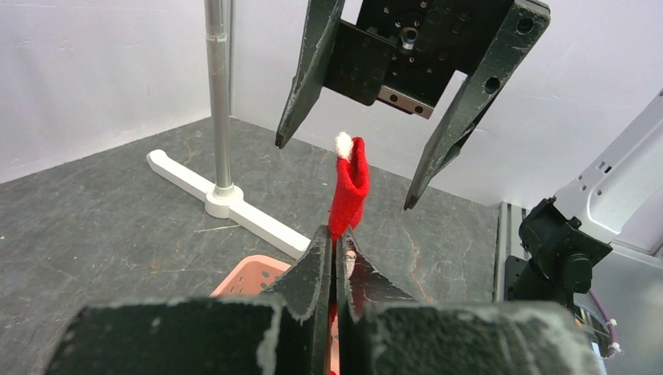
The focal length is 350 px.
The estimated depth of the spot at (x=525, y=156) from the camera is sixty-eight centimetres.
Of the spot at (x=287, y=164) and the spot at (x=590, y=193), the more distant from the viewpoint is the spot at (x=287, y=164).
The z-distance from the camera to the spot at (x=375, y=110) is seventy-seven centimetres.
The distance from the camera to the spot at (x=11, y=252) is forty-two centimetres.
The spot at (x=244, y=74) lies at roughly eighty-eight centimetres from the camera.
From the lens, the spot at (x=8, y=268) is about forty centimetres away.
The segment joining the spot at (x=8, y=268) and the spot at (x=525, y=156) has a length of eighty-one centimetres.
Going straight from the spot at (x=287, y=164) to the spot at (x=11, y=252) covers forty-four centimetres.
